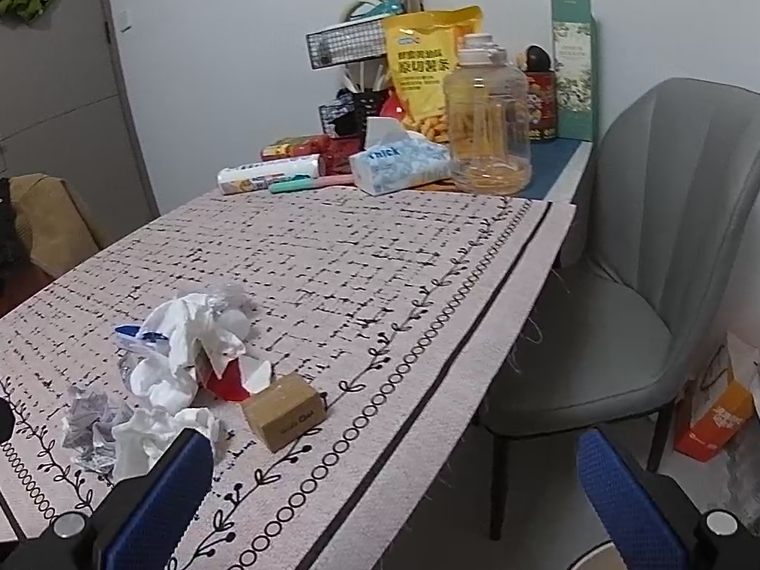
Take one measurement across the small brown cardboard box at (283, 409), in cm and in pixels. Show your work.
Physical span ~ 3.8 cm
Opposite edges: (268, 386), (300, 434)
Span in pixels = sqrt((300 - 268)**2 + (434 - 386)**2) = 58 px
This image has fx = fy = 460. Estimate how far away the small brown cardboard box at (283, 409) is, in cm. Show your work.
Distance from the camera = focal length * physical span / span in pixels = 460 * 3.8 / 58 = 30.1 cm
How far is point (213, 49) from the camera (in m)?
1.349
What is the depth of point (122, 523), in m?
0.068
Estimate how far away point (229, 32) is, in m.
1.283
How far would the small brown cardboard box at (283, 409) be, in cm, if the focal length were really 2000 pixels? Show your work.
Distance from the camera = focal length * physical span / span in pixels = 2000 * 3.8 / 58 = 131.0 cm
